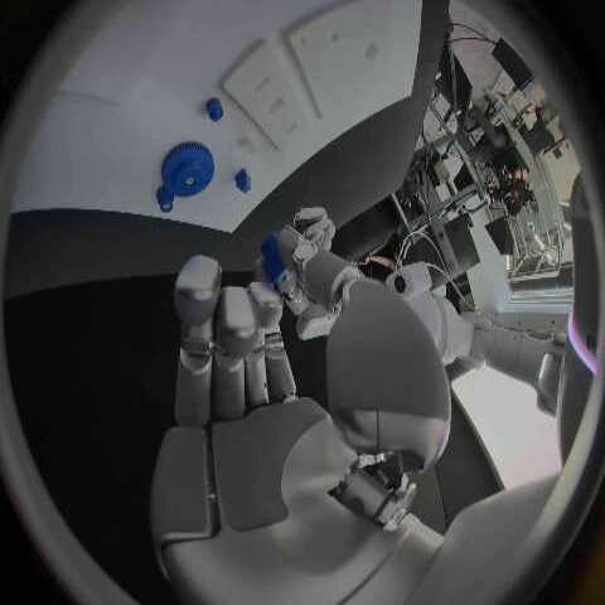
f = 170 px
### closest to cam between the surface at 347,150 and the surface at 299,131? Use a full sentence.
Of the surface at 299,131 and the surface at 347,150, the one nearer the lens is the surface at 299,131.

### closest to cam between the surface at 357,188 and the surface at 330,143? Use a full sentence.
Of the surface at 330,143 and the surface at 357,188, the one nearer the lens is the surface at 330,143.

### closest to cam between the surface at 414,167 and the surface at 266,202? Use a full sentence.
Of the surface at 266,202 and the surface at 414,167, the one nearer the lens is the surface at 266,202.

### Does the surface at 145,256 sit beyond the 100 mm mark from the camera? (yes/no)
yes

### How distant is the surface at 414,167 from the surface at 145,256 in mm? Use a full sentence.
The direct distance between the surface at 145,256 and the surface at 414,167 works out to 1646 mm.

